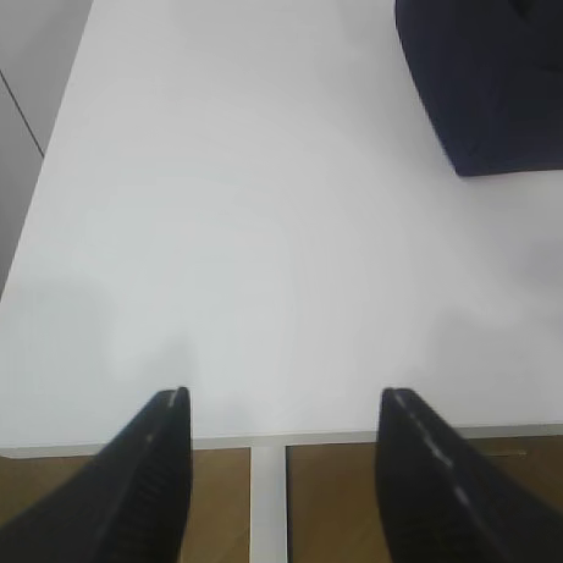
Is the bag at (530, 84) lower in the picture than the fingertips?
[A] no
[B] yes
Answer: [A]
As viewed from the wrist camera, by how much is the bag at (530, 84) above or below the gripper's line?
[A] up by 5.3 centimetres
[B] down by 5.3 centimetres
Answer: [A]
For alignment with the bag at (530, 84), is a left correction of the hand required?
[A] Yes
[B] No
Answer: [B]
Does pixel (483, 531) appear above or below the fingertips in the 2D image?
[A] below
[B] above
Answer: [A]
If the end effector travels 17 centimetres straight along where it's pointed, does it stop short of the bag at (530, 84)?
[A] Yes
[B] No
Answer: [A]
